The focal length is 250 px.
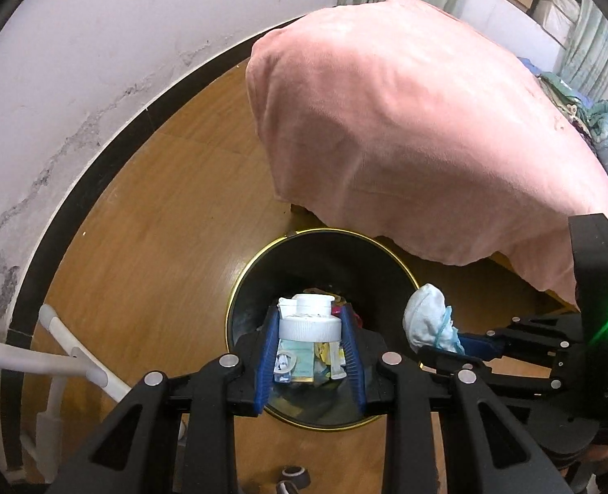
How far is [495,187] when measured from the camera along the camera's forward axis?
8.49 inches

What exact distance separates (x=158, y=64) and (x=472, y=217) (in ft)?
2.995

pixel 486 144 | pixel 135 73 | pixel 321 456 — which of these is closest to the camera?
pixel 486 144

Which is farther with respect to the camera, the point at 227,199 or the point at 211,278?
the point at 227,199

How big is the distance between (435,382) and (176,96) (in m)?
1.003

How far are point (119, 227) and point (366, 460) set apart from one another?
0.820 m

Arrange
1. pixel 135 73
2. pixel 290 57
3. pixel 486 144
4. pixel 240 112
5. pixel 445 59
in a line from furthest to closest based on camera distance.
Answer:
pixel 240 112 > pixel 135 73 > pixel 445 59 > pixel 290 57 > pixel 486 144

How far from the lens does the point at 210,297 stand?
0.500 m

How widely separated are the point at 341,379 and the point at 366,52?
51.8cm

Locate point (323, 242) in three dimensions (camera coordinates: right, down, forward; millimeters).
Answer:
(27, -6, 340)

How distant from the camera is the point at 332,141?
0.914 feet

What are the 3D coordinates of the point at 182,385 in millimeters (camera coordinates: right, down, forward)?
(-41, 46, 68)

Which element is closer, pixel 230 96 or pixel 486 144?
pixel 486 144

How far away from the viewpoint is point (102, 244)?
510 mm

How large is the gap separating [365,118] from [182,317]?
0.488 metres

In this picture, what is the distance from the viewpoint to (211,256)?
0.540 metres

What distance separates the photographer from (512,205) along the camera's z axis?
8.82 inches

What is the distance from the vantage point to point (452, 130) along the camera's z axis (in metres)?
0.208

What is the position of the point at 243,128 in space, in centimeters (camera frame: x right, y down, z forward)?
(-19.4, -37.7, 72.6)

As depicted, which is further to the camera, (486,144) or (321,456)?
(321,456)

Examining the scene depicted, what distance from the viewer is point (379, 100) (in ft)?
0.741

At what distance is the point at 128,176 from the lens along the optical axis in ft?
1.992

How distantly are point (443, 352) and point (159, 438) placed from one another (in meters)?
0.163
